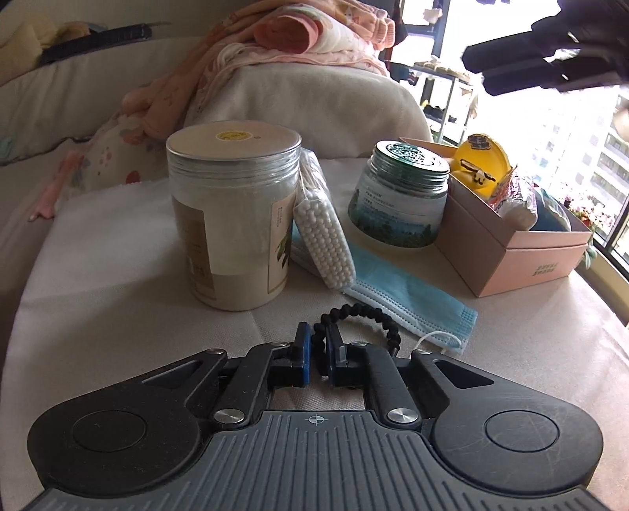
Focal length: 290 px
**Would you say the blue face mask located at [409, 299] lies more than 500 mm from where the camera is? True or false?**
false

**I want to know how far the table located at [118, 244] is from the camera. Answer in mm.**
212

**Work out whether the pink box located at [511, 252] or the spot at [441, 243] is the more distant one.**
spot at [441, 243]

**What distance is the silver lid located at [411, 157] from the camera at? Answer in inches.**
9

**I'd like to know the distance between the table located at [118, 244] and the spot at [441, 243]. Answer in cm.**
29

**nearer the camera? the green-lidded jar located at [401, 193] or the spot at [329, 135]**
green-lidded jar located at [401, 193]

